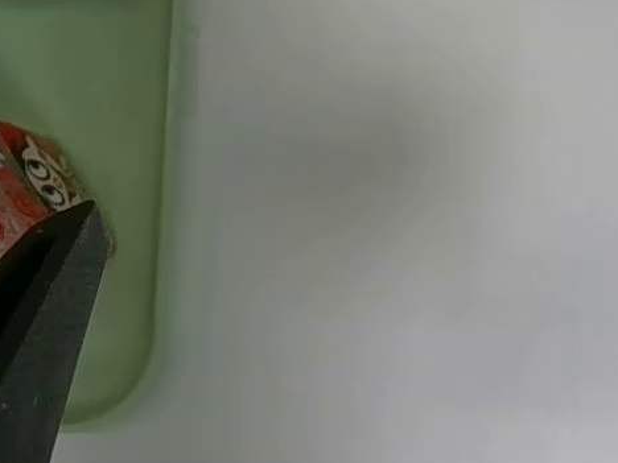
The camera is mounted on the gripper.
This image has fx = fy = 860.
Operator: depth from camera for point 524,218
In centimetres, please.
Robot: about 29.0 centimetres
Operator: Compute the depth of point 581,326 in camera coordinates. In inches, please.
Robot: about 11.2 inches
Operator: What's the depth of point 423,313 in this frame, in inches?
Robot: about 11.4 inches
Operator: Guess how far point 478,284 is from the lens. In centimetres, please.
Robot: about 28.9 centimetres
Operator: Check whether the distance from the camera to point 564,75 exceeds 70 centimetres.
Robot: no
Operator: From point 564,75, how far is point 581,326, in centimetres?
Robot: about 8.6 centimetres
